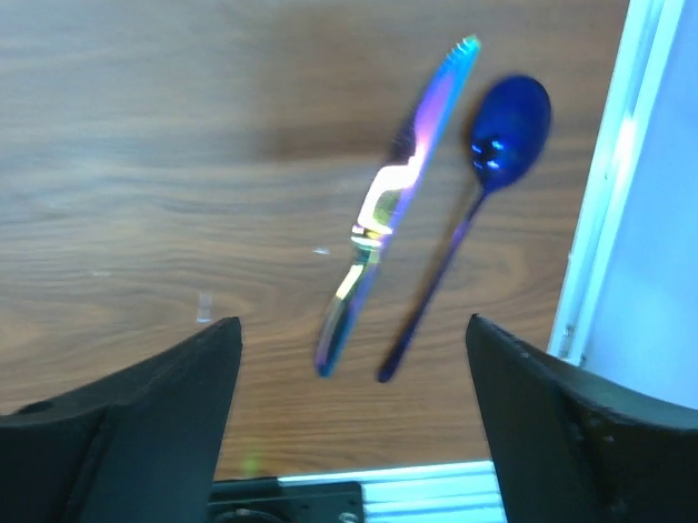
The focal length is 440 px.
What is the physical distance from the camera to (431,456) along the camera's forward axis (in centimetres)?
35.7

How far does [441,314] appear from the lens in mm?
280

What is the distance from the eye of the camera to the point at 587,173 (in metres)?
0.237

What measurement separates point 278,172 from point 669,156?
218 millimetres

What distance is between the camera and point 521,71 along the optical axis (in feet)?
0.685

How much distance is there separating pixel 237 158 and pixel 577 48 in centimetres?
17.3

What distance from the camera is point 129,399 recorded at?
0.078 meters

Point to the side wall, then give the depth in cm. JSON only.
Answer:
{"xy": [659, 219], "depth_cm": 25.6}

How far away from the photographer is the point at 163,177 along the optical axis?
0.744 ft

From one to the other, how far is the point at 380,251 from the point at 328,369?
98mm

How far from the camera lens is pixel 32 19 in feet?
0.621

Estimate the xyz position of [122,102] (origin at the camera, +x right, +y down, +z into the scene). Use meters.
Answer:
(-0.107, -0.075, 0.208)

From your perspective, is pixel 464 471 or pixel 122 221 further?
pixel 464 471

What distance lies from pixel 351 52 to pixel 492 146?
8.0 cm

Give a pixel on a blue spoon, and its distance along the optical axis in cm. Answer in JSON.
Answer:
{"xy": [486, 184], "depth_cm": 22.1}

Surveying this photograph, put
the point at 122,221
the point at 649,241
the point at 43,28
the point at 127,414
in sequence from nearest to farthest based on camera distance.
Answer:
the point at 127,414 < the point at 43,28 < the point at 122,221 < the point at 649,241

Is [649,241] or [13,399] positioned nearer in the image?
[649,241]

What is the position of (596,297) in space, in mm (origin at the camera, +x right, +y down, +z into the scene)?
(166, 24, 288)

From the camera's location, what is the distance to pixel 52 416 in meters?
0.061
